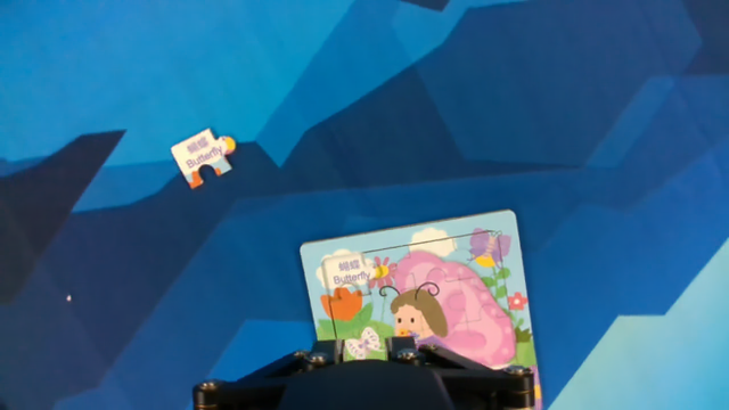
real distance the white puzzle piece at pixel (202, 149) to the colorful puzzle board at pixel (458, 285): 194 mm.
